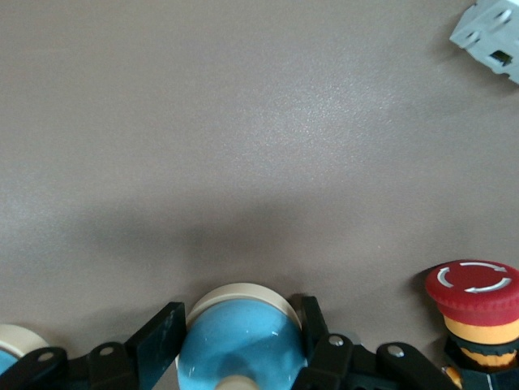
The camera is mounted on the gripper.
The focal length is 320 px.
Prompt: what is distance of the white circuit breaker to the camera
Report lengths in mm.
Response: approximately 132 mm

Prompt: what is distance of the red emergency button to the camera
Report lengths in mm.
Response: approximately 125 mm

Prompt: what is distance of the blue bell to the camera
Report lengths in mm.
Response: approximately 117 mm

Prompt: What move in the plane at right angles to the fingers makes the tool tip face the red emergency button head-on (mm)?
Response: right 96 mm; up 23 mm

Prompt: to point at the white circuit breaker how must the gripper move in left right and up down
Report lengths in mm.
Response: right 107 mm; up 130 mm

